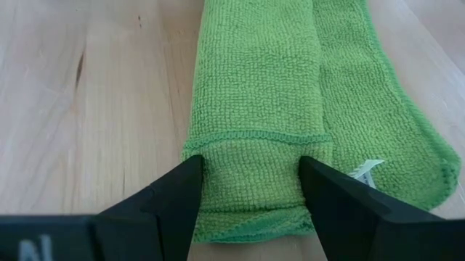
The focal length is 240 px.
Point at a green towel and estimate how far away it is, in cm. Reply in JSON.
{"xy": [254, 109], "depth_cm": 12.0}
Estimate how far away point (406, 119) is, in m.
0.126
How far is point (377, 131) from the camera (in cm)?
12.4
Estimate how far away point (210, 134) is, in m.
0.114
